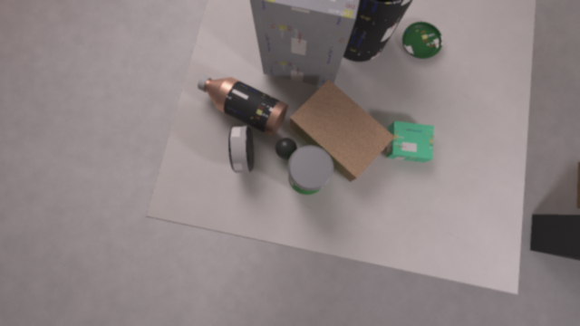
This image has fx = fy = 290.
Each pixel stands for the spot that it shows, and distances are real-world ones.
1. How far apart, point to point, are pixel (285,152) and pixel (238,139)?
0.093 m
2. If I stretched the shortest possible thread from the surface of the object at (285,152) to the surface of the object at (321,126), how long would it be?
0.020 m
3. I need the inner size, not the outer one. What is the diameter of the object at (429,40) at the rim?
0.079 m
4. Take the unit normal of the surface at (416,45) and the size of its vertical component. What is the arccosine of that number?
0 degrees
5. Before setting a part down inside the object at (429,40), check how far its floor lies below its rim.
0.010 m
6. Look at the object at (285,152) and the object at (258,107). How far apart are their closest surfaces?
0.014 m
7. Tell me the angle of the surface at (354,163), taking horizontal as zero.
0 degrees
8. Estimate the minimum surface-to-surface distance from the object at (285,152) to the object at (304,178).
0.007 m
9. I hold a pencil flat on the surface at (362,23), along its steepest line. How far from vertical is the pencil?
1 degree
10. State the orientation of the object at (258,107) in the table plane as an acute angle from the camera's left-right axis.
27 degrees
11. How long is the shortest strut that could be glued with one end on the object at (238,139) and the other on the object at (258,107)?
0.007 m
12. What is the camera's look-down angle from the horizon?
80 degrees
